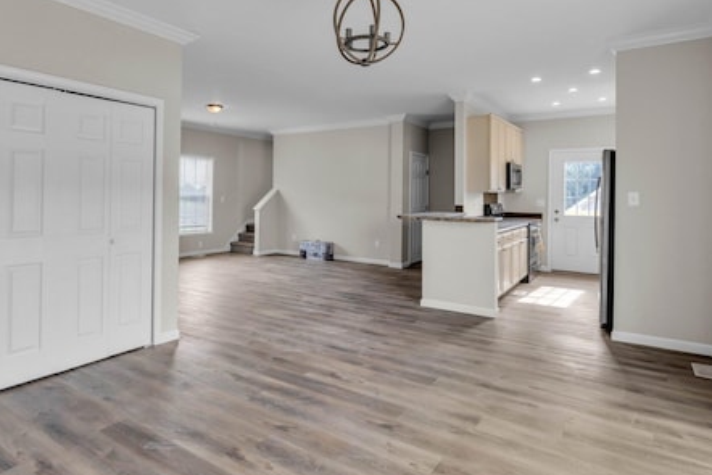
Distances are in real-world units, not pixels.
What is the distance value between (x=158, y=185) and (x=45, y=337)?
54.0 inches

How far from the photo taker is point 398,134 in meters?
8.02

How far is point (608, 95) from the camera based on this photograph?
21.1ft

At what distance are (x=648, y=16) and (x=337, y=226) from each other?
20.3 feet

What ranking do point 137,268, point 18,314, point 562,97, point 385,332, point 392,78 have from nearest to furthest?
point 18,314
point 137,268
point 385,332
point 392,78
point 562,97

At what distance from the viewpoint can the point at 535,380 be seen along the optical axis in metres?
3.41

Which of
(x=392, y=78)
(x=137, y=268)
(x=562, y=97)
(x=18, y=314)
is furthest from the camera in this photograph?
(x=562, y=97)

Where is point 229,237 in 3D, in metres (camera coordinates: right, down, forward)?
(-2.83, -0.03, 10.09)

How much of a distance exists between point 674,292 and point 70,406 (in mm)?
4629

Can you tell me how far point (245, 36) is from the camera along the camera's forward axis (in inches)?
155

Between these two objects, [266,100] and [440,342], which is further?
[266,100]

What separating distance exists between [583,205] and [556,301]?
266cm

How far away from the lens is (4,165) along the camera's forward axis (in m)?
2.76

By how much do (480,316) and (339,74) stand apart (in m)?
3.13

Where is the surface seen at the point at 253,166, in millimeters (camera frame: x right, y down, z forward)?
(-2387, -1660, 10432)

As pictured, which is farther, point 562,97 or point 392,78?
point 562,97

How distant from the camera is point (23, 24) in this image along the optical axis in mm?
2772

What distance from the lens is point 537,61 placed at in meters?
4.82

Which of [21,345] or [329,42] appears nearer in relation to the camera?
[21,345]

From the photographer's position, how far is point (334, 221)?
9.06 m

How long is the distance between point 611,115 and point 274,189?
620 centimetres

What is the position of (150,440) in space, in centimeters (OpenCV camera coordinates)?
(-108, 105, 244)

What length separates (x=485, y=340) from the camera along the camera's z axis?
4273mm
